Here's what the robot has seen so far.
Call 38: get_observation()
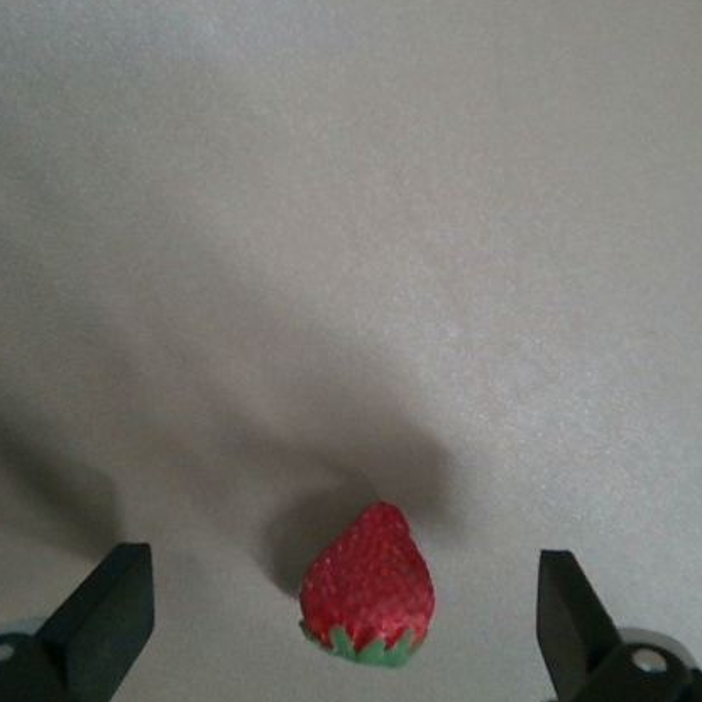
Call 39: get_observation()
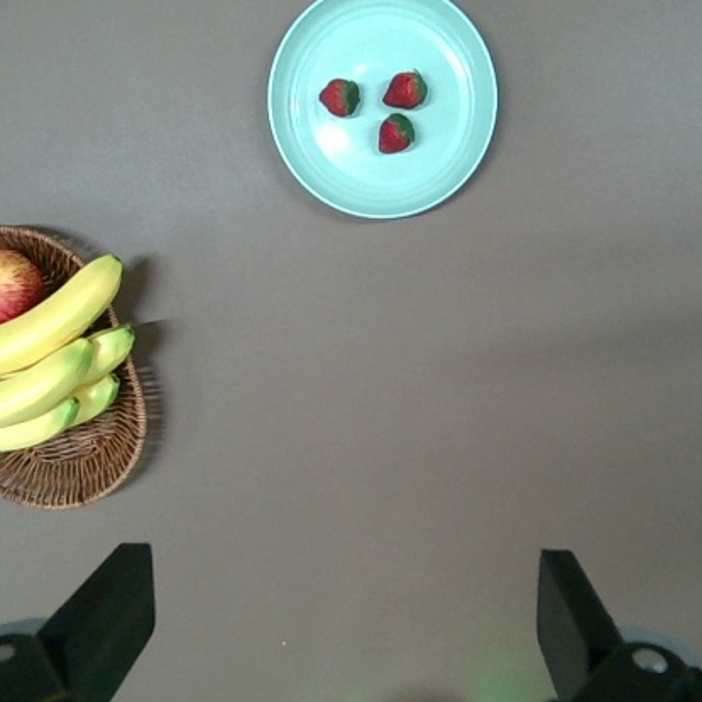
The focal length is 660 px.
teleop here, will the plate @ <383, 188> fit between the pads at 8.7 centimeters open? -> nope
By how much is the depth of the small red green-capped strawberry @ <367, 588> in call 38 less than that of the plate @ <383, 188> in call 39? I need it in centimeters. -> 45.2 centimeters
